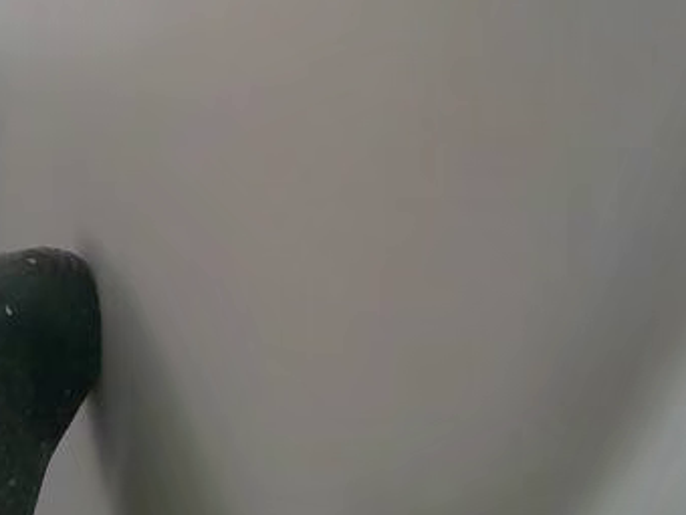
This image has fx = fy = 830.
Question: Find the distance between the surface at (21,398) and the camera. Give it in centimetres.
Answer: Depth: 7.0 centimetres.

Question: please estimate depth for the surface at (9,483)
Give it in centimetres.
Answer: Roughly 6.6 centimetres from the viewpoint.

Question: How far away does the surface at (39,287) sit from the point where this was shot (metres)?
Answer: Depth: 0.080 metres.

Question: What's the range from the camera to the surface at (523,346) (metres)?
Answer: I'd estimate 0.064 metres.

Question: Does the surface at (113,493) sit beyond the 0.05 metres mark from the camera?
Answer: Yes.

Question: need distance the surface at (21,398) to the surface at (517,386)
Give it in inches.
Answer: They're about 1.7 inches apart.

